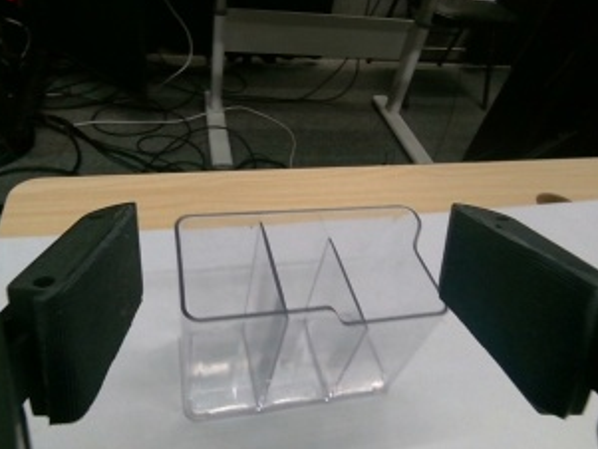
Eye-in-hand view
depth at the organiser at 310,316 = 0.185 m
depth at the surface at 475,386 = 0.285 m
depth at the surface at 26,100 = 1.299 m
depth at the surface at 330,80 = 1.980 m
